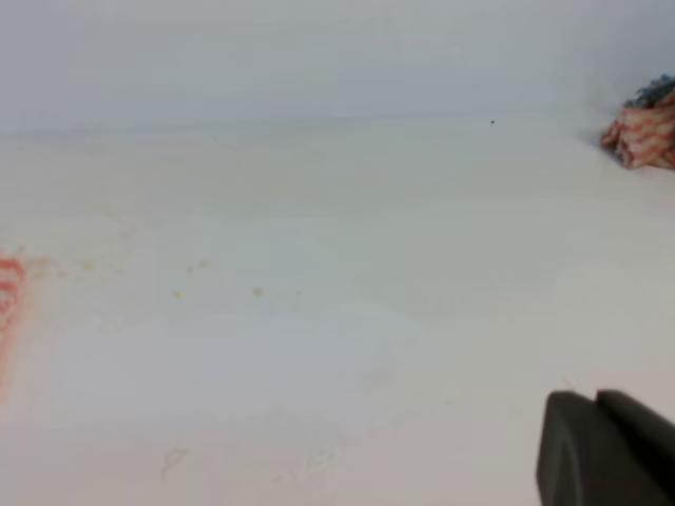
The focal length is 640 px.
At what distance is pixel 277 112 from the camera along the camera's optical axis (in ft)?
1.947

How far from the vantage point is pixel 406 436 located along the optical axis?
12.66 inches

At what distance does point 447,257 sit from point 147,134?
0.294 m

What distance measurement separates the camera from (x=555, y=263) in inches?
17.32

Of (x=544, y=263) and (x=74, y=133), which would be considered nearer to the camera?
(x=544, y=263)

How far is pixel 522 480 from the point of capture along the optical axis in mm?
303

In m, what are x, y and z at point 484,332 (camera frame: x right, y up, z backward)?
(0.094, -0.036, -0.383)

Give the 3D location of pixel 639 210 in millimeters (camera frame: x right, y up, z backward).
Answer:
(240, 47, -496)

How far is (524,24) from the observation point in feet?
1.893

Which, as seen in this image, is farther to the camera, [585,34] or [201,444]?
[585,34]

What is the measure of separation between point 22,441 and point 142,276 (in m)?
0.131

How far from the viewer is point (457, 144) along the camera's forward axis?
57.1cm

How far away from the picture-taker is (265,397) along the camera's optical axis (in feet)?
1.111

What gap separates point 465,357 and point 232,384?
0.132m

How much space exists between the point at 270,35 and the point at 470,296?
0.295 m

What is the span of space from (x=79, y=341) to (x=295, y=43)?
0.324 meters

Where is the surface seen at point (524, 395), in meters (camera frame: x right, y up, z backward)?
(0.106, -0.066, -0.345)

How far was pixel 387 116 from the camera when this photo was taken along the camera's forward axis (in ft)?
2.009

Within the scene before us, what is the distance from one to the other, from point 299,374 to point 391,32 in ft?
1.139

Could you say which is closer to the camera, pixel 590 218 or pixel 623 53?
pixel 590 218

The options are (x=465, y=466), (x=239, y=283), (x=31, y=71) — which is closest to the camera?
(x=465, y=466)

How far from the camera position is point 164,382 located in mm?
345

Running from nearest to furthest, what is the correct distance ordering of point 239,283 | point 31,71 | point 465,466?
point 465,466
point 239,283
point 31,71
